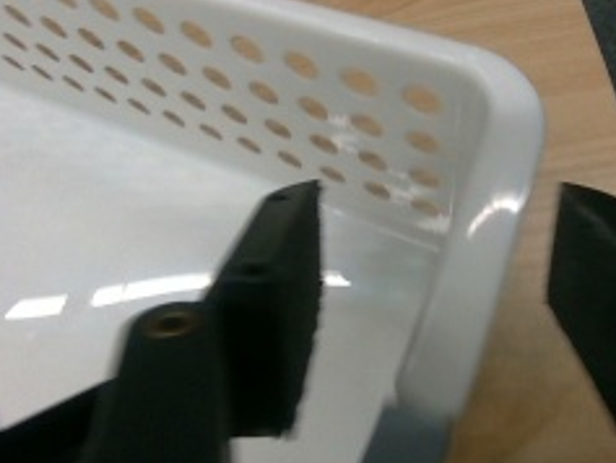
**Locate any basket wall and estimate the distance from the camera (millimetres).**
<219, 61>, 155 millimeters

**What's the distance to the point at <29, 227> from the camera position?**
213 millimeters.

